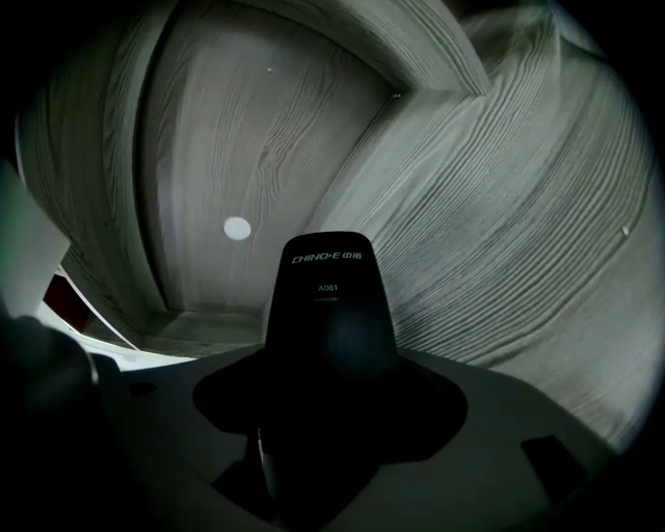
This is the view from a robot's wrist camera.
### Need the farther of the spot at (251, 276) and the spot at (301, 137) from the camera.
That's the spot at (251, 276).

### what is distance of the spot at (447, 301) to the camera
Roughly 8.0 centimetres.

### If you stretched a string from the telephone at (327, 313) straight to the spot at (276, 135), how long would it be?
Straight line: 21.0 centimetres.

